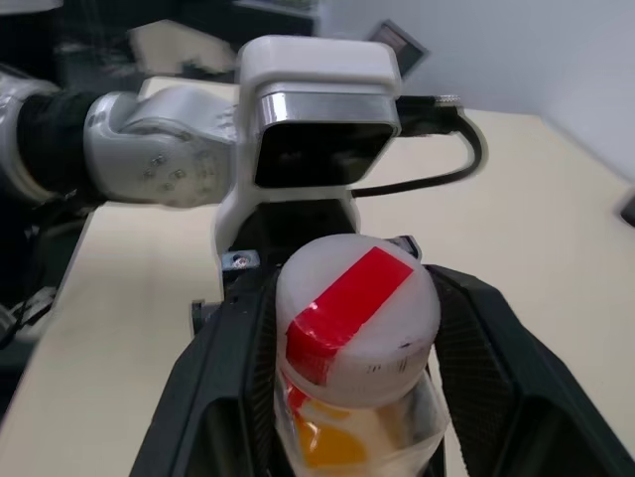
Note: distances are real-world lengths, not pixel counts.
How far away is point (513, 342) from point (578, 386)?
1.1cm

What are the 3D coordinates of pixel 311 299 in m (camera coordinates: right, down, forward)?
(0.000, 0.013, 0.086)

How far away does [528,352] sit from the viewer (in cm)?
6.5

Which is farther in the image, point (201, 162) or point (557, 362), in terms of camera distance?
point (201, 162)

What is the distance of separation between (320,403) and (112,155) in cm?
17.3

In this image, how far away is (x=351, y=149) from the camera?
0.119m

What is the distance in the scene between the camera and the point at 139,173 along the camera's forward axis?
8.13 inches

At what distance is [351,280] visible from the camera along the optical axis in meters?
0.090

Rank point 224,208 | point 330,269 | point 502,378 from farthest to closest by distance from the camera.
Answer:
point 224,208, point 330,269, point 502,378

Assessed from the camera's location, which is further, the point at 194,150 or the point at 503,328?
the point at 194,150

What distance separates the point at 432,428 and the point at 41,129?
0.227 m

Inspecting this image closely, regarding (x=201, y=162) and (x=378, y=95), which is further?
(x=201, y=162)

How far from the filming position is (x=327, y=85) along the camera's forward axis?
0.344 ft

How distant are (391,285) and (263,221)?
0.062 m

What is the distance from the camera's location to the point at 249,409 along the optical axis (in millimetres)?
62

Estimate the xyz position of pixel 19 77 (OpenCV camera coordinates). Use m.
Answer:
(-0.164, -0.091, 0.217)

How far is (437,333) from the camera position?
9.3 cm

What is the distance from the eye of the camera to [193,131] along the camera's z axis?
0.197m

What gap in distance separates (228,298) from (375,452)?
5.4 cm

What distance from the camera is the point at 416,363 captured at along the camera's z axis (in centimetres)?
8.3

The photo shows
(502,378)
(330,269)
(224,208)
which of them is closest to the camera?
(502,378)

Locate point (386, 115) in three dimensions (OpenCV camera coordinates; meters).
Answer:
(0.020, -0.034, 0.107)

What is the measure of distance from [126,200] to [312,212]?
13.3 centimetres
